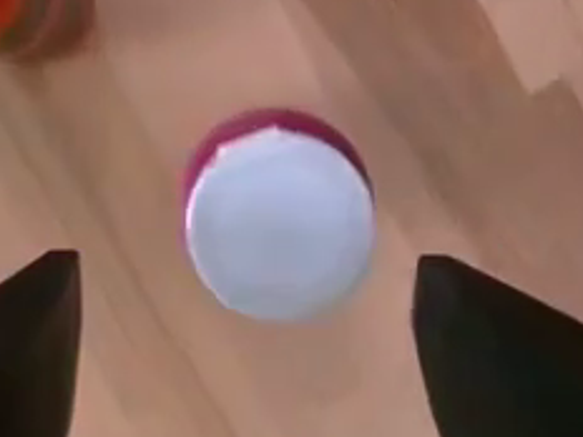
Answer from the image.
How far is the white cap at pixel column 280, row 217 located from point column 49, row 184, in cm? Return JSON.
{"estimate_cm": 11.3}
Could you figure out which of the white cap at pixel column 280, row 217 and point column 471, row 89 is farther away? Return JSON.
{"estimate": "point column 471, row 89"}
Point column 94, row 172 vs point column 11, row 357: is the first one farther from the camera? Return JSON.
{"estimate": true}
